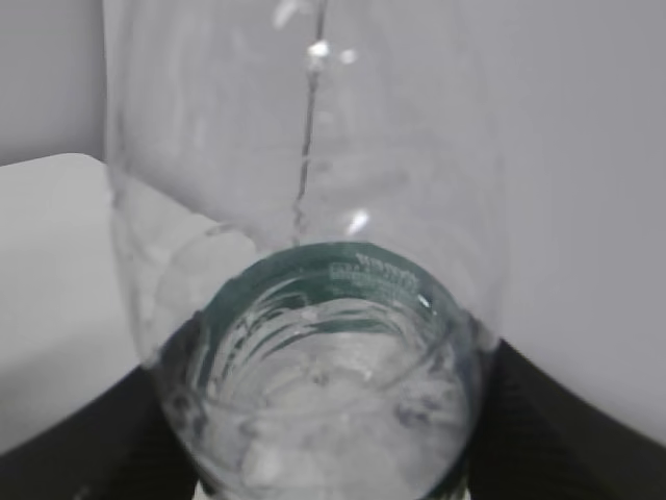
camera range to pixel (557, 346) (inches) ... 15.8
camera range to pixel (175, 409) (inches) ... 3.5
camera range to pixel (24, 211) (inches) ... 23.0
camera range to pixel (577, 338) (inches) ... 15.3
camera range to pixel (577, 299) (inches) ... 14.9
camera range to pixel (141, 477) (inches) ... 2.9
